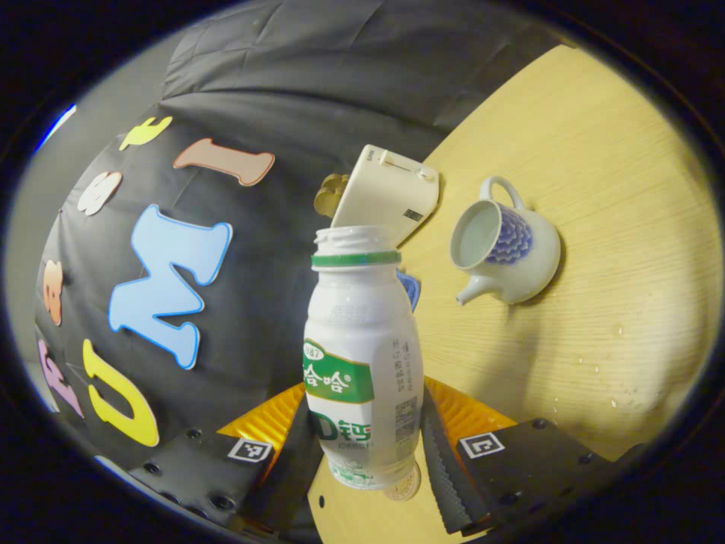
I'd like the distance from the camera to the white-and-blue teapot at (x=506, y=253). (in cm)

15.7

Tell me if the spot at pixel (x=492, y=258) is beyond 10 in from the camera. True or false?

false

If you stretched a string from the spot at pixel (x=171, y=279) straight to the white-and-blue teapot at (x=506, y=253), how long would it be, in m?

0.645

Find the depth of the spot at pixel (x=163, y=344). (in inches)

15.6

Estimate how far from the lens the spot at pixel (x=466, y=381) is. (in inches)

8.8

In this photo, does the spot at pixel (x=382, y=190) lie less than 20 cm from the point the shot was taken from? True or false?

false

